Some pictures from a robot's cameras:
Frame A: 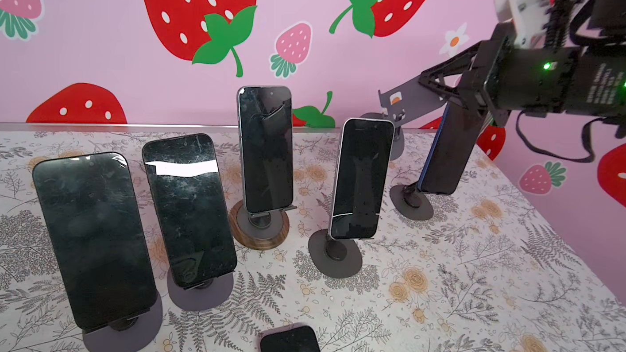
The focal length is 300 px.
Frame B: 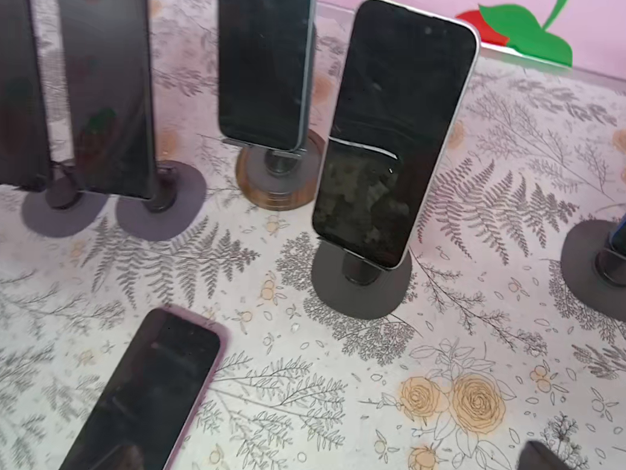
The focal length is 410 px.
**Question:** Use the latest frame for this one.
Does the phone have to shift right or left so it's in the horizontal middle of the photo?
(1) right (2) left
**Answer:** 2

